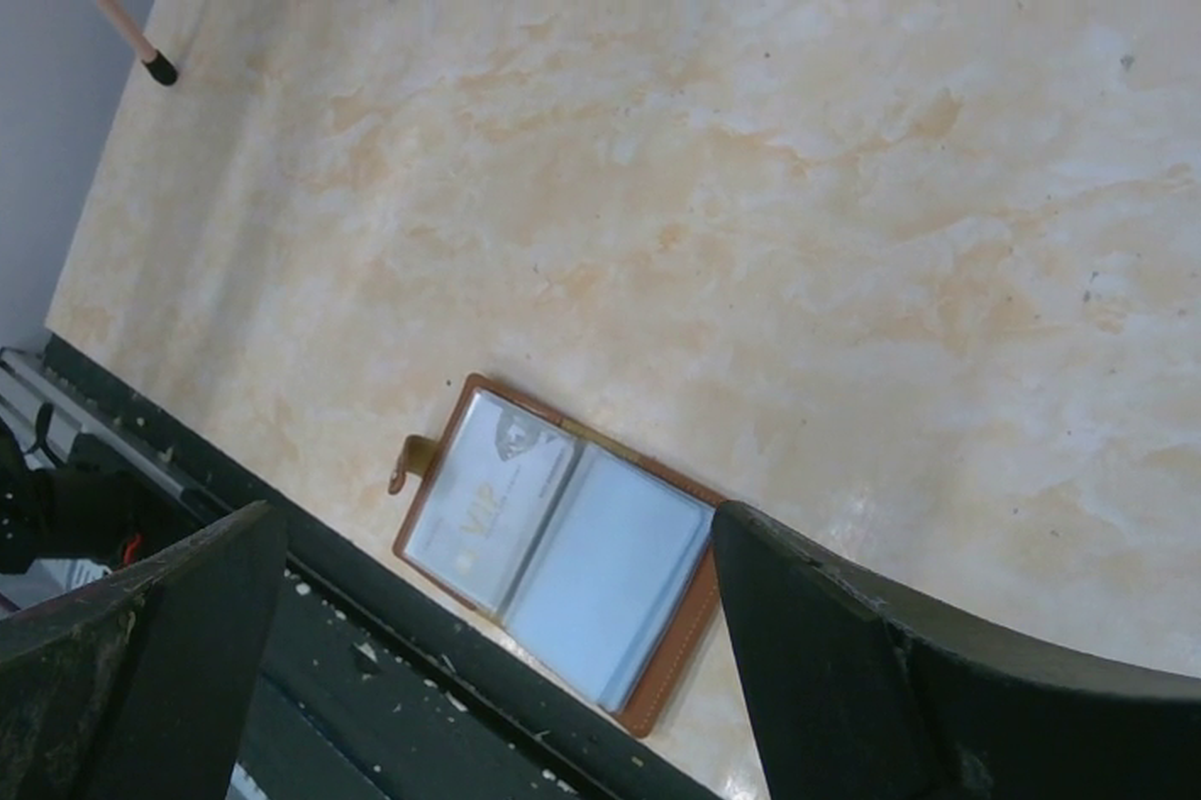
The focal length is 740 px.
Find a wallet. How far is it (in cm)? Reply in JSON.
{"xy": [554, 533], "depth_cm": 33.3}
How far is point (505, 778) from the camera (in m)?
0.34
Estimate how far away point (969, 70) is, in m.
0.28
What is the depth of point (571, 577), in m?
0.32
